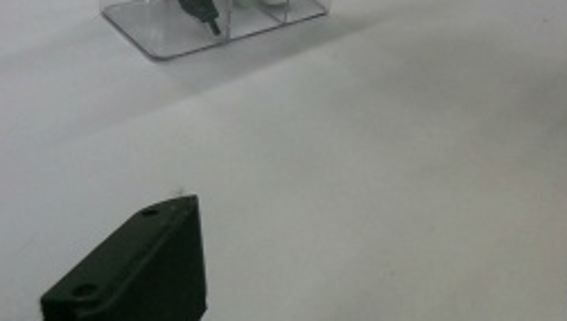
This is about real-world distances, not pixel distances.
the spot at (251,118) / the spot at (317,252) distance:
3 inches
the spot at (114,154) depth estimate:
8 inches
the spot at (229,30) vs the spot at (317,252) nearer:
The spot at (317,252)
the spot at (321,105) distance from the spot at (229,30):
3 inches
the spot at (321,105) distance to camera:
10 inches
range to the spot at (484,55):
13 inches
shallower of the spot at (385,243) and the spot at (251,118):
The spot at (385,243)
